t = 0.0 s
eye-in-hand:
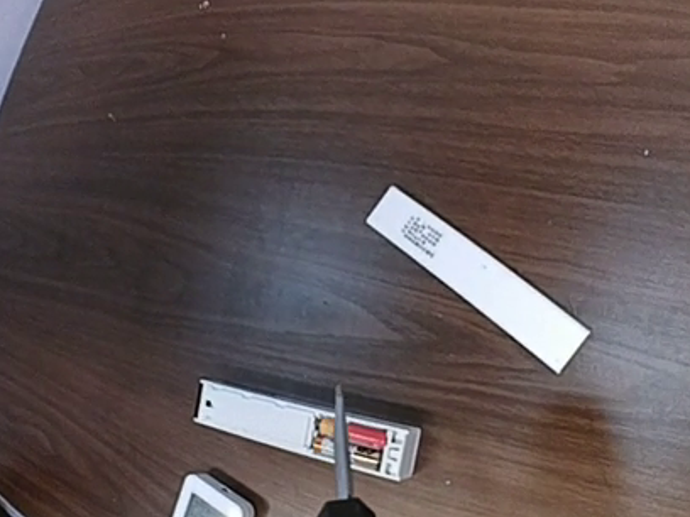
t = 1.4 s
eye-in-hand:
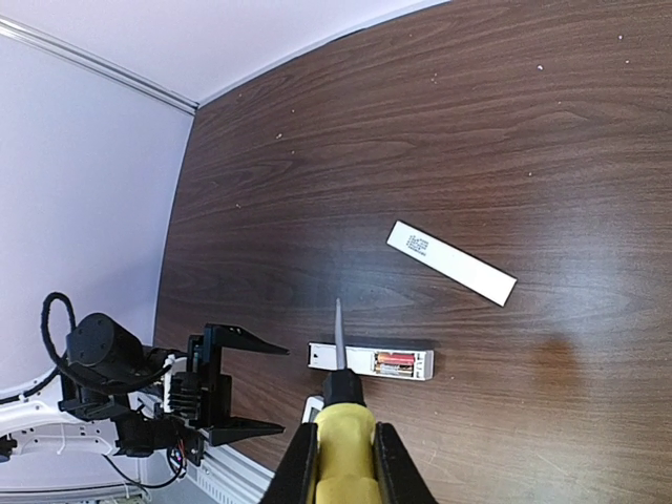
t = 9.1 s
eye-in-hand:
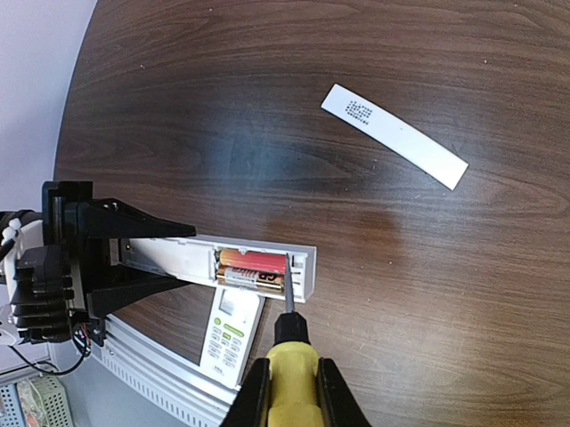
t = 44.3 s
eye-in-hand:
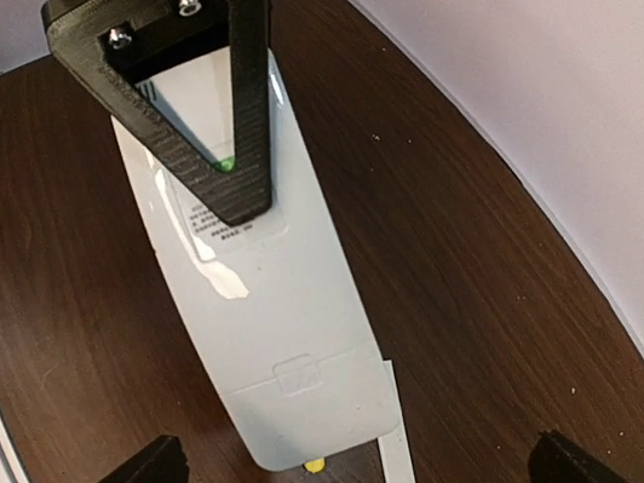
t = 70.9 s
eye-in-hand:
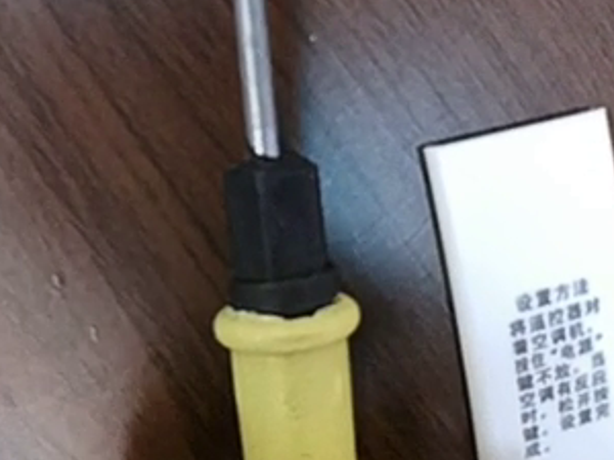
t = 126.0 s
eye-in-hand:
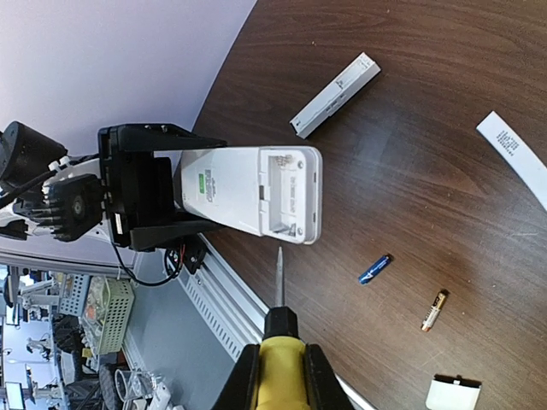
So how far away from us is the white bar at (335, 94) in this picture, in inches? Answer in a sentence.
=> Along the camera's viewing axis, the white bar at (335, 94) is 14.6 inches out.
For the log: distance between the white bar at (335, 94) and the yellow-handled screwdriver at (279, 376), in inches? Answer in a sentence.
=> Measured in 3D, the distance from the white bar at (335, 94) to the yellow-handled screwdriver at (279, 376) is 14.5 inches.
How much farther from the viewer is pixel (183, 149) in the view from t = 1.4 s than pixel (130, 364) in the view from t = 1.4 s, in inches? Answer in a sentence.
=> Relative to pixel (130, 364) in the view from t = 1.4 s, pixel (183, 149) in the view from t = 1.4 s is further back by 21.8 inches.
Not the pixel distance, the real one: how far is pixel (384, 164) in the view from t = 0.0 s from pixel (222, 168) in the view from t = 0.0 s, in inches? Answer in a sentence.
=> Measured point to point, pixel (384, 164) in the view from t = 0.0 s and pixel (222, 168) in the view from t = 0.0 s are 5.4 inches apart.
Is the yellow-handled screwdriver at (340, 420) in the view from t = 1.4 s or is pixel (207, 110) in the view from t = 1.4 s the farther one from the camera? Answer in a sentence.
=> Between pixel (207, 110) in the view from t = 1.4 s and the yellow-handled screwdriver at (340, 420) in the view from t = 1.4 s, the one that lies farther from the camera is pixel (207, 110) in the view from t = 1.4 s.
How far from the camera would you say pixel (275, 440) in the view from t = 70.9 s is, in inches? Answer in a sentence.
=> Pixel (275, 440) in the view from t = 70.9 s lies at roughly 3.5 inches from the camera.
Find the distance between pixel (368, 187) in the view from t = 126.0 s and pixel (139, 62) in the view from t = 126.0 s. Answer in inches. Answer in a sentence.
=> Going straight from pixel (368, 187) in the view from t = 126.0 s to pixel (139, 62) in the view from t = 126.0 s covers 22.4 inches.
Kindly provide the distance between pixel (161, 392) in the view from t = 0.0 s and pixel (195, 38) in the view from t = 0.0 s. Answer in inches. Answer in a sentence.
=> Pixel (195, 38) in the view from t = 0.0 s lies at a distance from pixel (161, 392) in the view from t = 0.0 s of about 12.4 inches.
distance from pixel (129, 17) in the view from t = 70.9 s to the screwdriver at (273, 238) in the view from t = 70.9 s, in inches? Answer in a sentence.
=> The real-world distance between pixel (129, 17) in the view from t = 70.9 s and the screwdriver at (273, 238) in the view from t = 70.9 s is approximately 1.6 inches.
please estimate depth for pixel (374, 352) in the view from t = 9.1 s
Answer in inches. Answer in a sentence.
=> Measured from the camera, pixel (374, 352) in the view from t = 9.1 s is 10.8 inches away.
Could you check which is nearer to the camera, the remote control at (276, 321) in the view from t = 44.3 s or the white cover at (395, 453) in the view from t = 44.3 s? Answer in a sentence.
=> Between the remote control at (276, 321) in the view from t = 44.3 s and the white cover at (395, 453) in the view from t = 44.3 s, the one that comes first in depth is the remote control.
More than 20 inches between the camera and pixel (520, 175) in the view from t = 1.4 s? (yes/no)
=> no
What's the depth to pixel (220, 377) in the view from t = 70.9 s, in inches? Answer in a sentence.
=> Along the camera's viewing axis, pixel (220, 377) in the view from t = 70.9 s is 4.0 inches out.
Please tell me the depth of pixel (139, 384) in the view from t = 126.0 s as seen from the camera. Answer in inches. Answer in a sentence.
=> The range from the camera to pixel (139, 384) in the view from t = 126.0 s is 23.5 inches.
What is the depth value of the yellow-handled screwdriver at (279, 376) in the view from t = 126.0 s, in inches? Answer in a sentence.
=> Judging by eye, the yellow-handled screwdriver at (279, 376) in the view from t = 126.0 s is 2.8 inches from the camera.
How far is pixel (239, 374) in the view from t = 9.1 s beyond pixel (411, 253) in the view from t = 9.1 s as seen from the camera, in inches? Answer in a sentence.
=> Relative to pixel (411, 253) in the view from t = 9.1 s, pixel (239, 374) in the view from t = 9.1 s is further back by 2.2 inches.
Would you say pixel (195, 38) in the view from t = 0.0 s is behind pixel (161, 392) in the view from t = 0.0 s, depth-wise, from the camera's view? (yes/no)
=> yes
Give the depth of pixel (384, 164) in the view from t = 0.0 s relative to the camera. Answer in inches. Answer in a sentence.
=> Pixel (384, 164) in the view from t = 0.0 s appears at a camera distance of 14.6 inches.
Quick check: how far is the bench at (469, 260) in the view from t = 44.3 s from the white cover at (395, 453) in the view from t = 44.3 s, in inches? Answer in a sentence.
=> The segment joining the bench at (469, 260) in the view from t = 44.3 s and the white cover at (395, 453) in the view from t = 44.3 s has a length of 9.5 inches.
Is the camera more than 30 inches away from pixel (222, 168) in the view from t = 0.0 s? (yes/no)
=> no
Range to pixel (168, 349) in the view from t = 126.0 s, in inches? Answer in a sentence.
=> Pixel (168, 349) in the view from t = 126.0 s has a depth from the camera of 23.1 inches.
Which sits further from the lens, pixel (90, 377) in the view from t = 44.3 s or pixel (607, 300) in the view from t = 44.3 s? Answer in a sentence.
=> Seen from the camera, of pixel (607, 300) in the view from t = 44.3 s and pixel (90, 377) in the view from t = 44.3 s the further one is pixel (607, 300) in the view from t = 44.3 s.
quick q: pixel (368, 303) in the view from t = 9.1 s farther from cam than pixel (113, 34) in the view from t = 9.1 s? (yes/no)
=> no
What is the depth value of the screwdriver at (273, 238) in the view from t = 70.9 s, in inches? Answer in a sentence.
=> The estimated depth of the screwdriver at (273, 238) in the view from t = 70.9 s from the camera is 3.3 inches.
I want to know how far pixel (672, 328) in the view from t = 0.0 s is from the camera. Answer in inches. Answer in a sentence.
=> The camera sees pixel (672, 328) in the view from t = 0.0 s at a depth of 10.7 inches.
